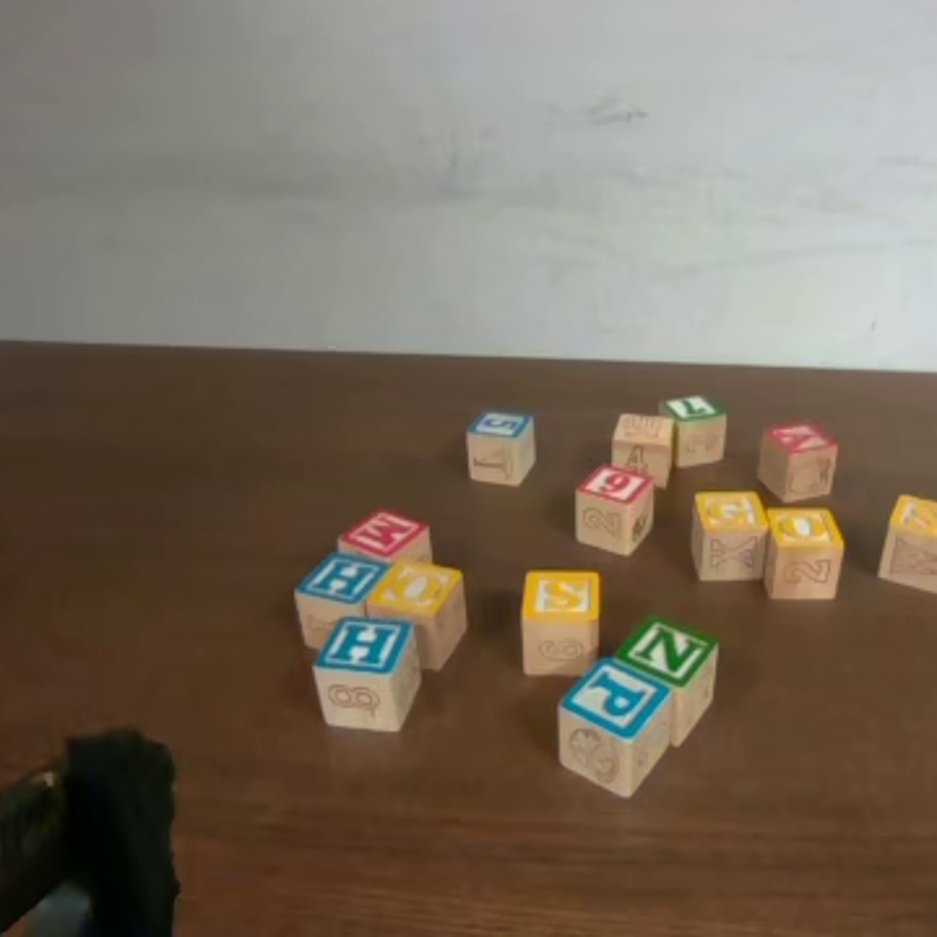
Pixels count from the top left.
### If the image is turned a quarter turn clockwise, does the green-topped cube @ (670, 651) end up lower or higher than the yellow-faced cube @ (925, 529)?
higher

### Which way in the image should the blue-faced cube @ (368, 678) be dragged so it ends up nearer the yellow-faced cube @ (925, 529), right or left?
right

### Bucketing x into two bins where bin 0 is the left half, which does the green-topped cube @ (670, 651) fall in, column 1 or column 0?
column 1

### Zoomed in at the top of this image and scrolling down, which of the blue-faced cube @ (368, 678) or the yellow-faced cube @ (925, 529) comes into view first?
the yellow-faced cube

